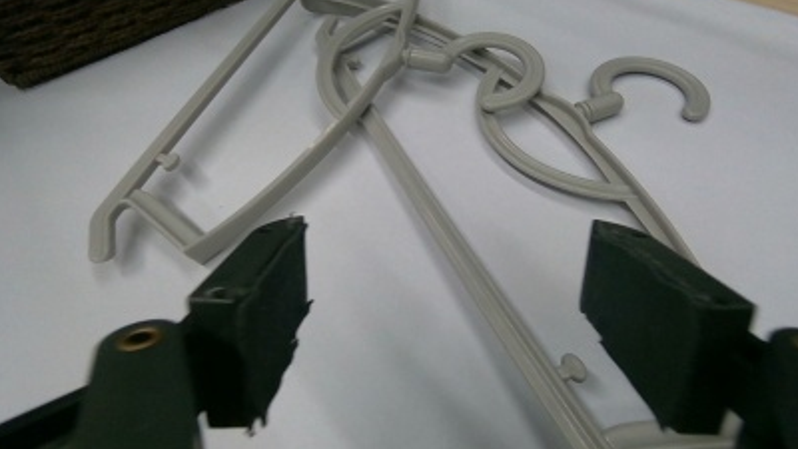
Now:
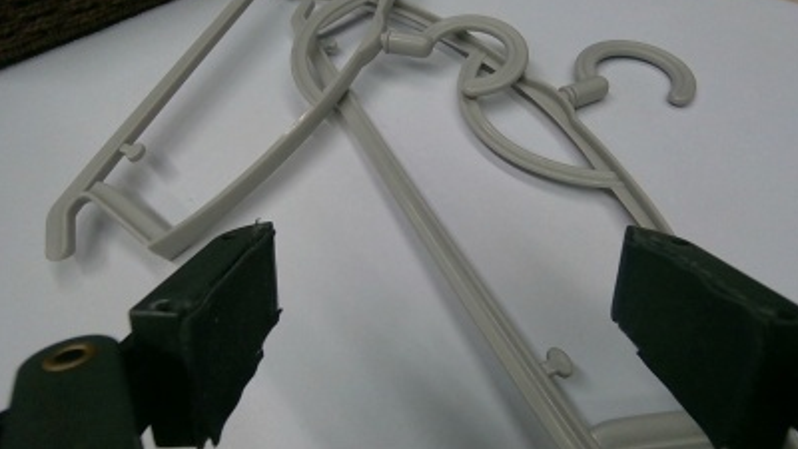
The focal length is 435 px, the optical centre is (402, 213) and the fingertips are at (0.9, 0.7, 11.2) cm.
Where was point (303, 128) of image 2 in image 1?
[328, 140]
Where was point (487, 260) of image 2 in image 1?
[504, 268]
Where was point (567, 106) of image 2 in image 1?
[583, 121]
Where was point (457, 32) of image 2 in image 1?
[476, 49]
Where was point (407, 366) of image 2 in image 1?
[428, 367]
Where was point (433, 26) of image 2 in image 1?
[453, 43]
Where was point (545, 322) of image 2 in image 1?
[560, 329]
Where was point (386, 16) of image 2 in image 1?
[407, 33]
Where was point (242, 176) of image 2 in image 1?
[270, 185]
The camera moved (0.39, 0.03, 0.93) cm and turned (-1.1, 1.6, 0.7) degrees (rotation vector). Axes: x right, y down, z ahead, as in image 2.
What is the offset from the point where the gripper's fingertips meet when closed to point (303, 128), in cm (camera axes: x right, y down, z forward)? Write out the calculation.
In image 1: (328, 140)
Lens distortion: small
Corrected for the turn = (328, 140) rotated by (1.1, -1.6, -0.7) degrees = (314, 132)
Parallax in x = 314 - 303 = 11 px
Pixels from centre = 314 - 402 = -88 px
Depth = (focal length * move right - pixels from centre * move ahead) / parallax = (435 * 0.39 - (-88) * 0.93) / 11 = (169.65 - (-81.84)) / 11 = 251.49 / 11 = 22.9 cm
Right of the camera = (x - centre x) * depth / focal length = (303 - 402) * 22.9 / 435 = -5.2 cm
Down from the camera = (y - centre y) * depth / focal length = (128 - 213) * 22.9 / 435 = -4.5 cm
From the fingertips = (right, down, depth) - fingertips = (-5.2, -4.5, 22.9) - (0.9, 0.7, 11.2) = (-6.1, -5.2, 11.7) cm
Between the fingers? no
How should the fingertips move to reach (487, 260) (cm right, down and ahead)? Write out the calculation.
In image 1: (504, 268)
Lens distortion: small
Corrected for the turn = (504, 268) rotated by (1.1, -1.6, -0.7) degrees = (492, 258)
Parallax in x = 492 - 487 = 5 px, too small to triangulate
Estimated depth ~ 18.2 cm
Right of the camera = (x - centre x) * depth / focal length = (487 - 402) * 18.2 / 435 = 3.6 cm
Down from the camera = (y - centre y) * depth / focal length = (260 - 213) * 18.2 / 435 = 2.0 cm
From the fingertips = (right, down, depth) - fingertips = (3.6, 2.0, 18.2) - (0.9, 0.7, 11.2) = (2.7, 1.3, 7.0) cm
Between the fingers? no
